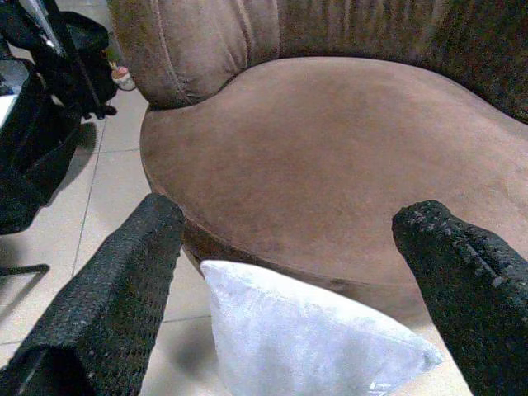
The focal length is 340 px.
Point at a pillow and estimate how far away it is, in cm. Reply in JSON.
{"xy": [305, 347], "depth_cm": 37.8}
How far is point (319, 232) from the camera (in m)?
0.455
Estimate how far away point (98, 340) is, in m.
0.057
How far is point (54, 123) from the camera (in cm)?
105.2
